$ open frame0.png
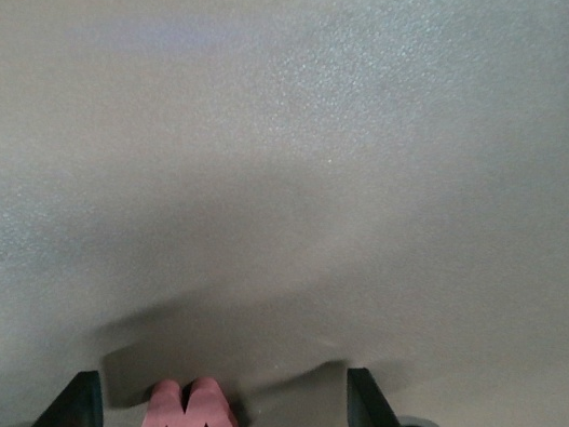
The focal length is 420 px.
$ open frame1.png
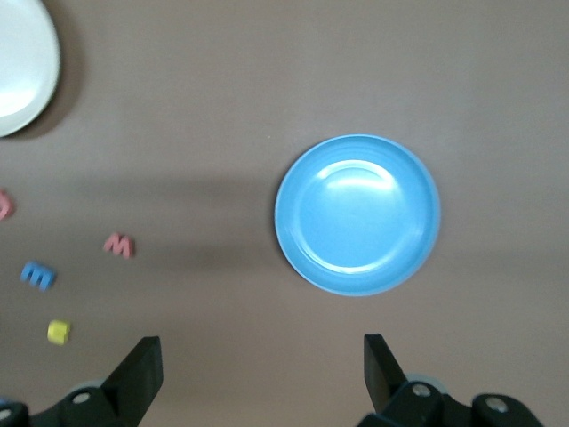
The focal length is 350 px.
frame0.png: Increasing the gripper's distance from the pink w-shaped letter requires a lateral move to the right.
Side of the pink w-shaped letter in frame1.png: left.
